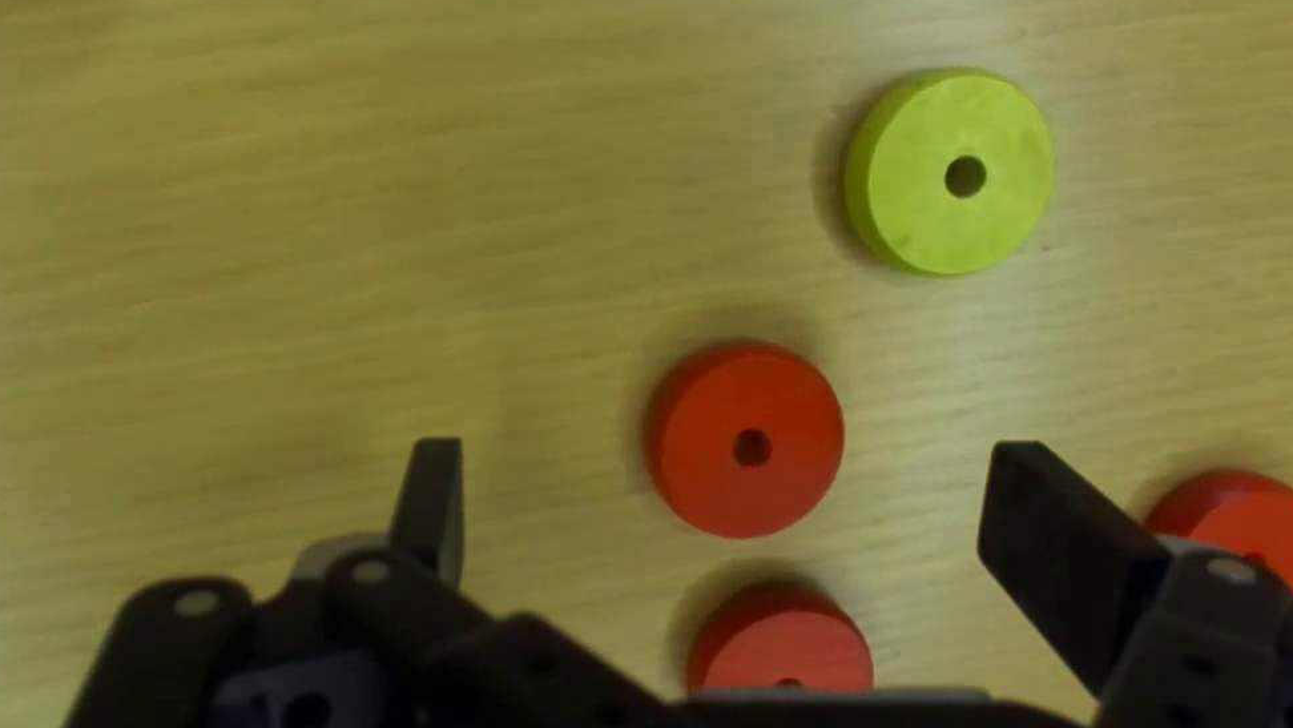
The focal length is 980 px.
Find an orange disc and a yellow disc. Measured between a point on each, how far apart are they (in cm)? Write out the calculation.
Orange disc: pixel (742, 418), depth ~ 17.8 cm
Yellow disc: pixel (949, 159), depth ~ 17.1 cm
Offset across the image ~ 5.8 cm
Depth offset = 17.8 - 17.1 = 0.7 cm
Total distance = sqrt(offset across the image**2 + depth offset**2) = sqrt(5.8**2 + 0.7**2) = 5.8 cm
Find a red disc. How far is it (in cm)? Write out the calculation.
Position in the image: (778, 638)
Opposite edges: (696, 638), (862, 638)
Size in the image = 862 - 696 = 166 px
Physical size ~ 3.3 cm
Depth = focal length * physical size / size in the image = 980 * 3.3 / 166 = 19.5 cm
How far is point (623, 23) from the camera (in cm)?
16.7
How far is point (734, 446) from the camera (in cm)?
18.5
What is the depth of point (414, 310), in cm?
17.5
